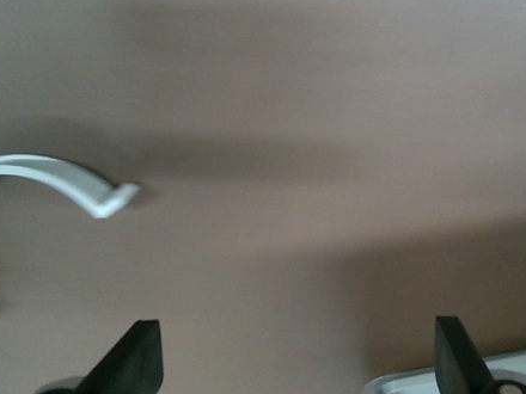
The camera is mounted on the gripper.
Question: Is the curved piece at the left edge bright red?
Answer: No, it's pale, bluish white.

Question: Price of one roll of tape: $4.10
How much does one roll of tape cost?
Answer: One roll of tape costs $4.10.

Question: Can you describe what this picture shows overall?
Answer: The view is of a plain brownish-grey surface with soft shadows across it. A pale curved piece comes in from the left edge, and part of a whitish object with a rounded corner shows at the lower right. Two dark gripper fingers stick up from the bottom edge.

Question: sideways + vertical offset from gripper axis to the point at (54,171)
[millimetres] Count right and down as positive.
Answer: (-196, -32)

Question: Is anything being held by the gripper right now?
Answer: No, there is nothing between the gripper's fingers.

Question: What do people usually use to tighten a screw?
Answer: A screwdriver.

Question: How far must you still advance to be level with the point at (54,171) (millimetres)?
Answer: 182

